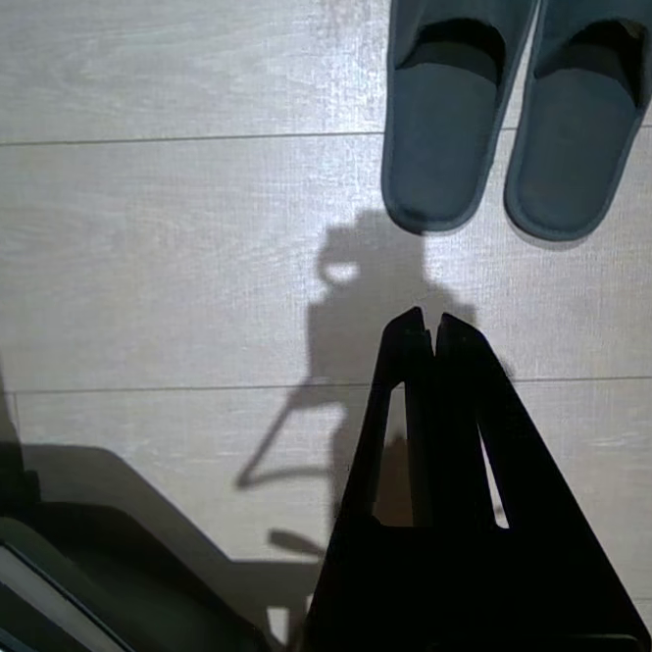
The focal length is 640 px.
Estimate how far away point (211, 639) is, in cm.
48.7
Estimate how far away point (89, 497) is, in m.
0.534
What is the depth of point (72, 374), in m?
0.517
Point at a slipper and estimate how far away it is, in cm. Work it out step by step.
Location: (604, 42)
Edge pixels: (527, 81), (637, 128)
Size in pixels = √((637 − 527)² + (128 − 81)²) = 120 px
Actual size ≈ 8.9 cm
Depth = focal length × actual size / size in pixels = 640 × 8.9 / 120 = 47.5 cm
